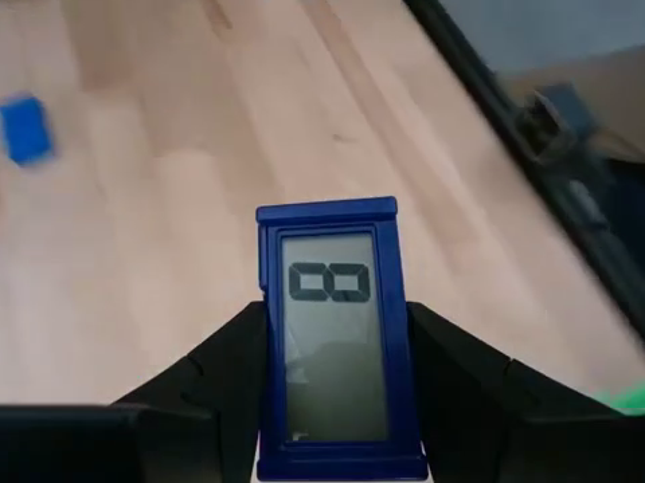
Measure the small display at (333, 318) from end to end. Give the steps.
Actual size ≈ 4.4 cm
Edge pixels: (331, 237), (337, 441)
Size in the image = √((337 - 331)² + (441 - 237)²) = 204 px
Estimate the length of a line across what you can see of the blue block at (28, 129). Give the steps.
Actual size ≈ 3.9 cm
Edge pixels: (3, 136), (47, 125)
Size in the image = √((47 - 3)² + (136 - 125)²) = 45 px
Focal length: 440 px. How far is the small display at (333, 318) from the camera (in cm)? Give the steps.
Depth = focal length · actual size / size in the image = 440 · 4.4 / 204 = 9.5 cm
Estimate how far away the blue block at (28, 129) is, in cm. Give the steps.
Depth = focal length · actual size / size in the image = 440 · 3.9 / 45 = 38.1 cm
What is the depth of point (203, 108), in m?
0.41
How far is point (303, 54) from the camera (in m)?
0.42
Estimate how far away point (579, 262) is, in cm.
33.5
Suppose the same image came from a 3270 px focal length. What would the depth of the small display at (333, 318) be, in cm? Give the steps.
Depth = focal length · actual size / size in the image = 3270 · 4.4 / 204 = 70.5 cm
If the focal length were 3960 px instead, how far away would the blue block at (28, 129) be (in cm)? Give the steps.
Depth = focal length · actual size / size in the image = 3960 · 3.9 / 45 = 343.2 cm
